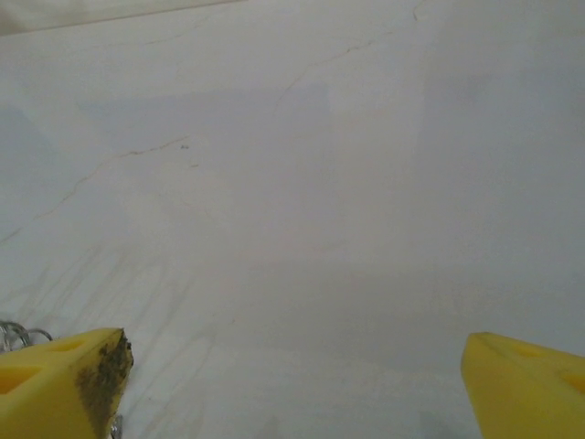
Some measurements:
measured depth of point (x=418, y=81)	25.0 cm
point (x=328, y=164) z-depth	22.3 cm
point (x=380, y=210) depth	19.5 cm
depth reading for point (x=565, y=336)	14.3 cm
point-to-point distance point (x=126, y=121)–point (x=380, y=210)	22.4 cm
